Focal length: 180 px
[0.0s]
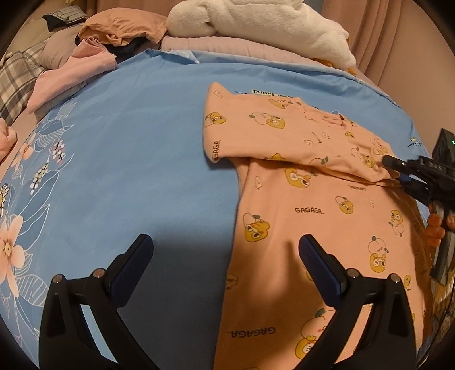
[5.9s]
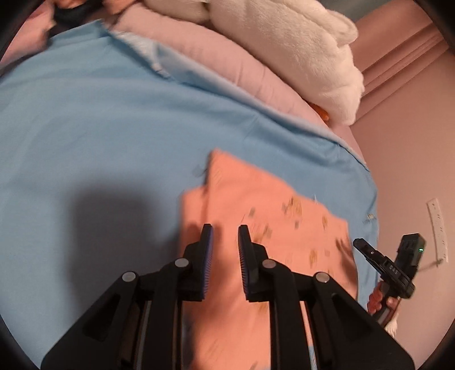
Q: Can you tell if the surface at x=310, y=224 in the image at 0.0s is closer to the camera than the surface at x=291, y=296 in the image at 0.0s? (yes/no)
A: no
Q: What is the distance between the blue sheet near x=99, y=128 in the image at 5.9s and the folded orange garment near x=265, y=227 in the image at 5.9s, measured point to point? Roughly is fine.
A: 8 inches
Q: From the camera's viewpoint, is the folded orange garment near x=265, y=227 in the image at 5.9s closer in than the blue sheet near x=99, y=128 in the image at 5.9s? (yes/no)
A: no
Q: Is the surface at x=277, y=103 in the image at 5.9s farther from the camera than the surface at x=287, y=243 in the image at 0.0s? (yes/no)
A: yes
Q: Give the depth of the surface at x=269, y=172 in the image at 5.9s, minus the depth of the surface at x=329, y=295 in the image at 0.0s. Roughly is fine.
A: 8 inches
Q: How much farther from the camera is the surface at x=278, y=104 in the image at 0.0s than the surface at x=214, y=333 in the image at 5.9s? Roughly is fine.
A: 5 inches
